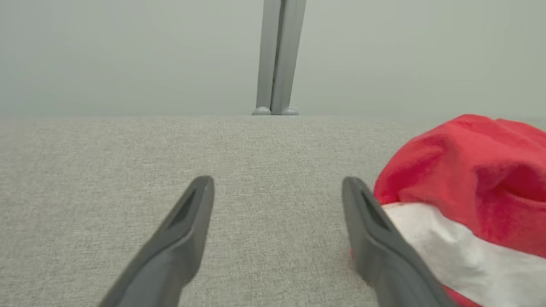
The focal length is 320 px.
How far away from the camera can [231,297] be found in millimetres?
176

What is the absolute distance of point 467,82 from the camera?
0.785 m

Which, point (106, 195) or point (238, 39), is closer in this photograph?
point (106, 195)

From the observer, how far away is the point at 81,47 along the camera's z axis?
54.3 cm

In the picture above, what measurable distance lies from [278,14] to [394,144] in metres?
0.374

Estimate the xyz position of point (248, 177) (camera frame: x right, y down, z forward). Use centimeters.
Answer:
(-2.0, 2.0, 26.6)

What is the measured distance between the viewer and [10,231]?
0.641 feet

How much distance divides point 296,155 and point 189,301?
0.566 feet

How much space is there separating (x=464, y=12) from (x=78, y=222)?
0.792 meters

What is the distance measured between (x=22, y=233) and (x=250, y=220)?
14.8 centimetres

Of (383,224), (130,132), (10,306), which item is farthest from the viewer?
(130,132)

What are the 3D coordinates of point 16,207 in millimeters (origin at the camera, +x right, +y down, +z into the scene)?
(-178, 37, 213)

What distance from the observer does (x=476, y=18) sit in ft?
2.282

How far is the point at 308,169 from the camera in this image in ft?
0.938

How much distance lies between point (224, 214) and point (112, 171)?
10.4cm

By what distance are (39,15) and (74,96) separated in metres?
0.142

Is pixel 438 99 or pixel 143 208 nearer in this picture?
pixel 143 208

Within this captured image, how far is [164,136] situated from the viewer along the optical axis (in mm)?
317

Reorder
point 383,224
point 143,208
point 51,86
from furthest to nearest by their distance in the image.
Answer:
1. point 51,86
2. point 143,208
3. point 383,224

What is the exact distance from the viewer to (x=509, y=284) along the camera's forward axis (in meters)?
0.175

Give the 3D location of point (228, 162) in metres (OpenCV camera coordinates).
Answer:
(-0.039, 0.008, 0.284)

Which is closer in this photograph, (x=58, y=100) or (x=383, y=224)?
(x=383, y=224)

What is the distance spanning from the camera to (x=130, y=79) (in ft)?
1.947
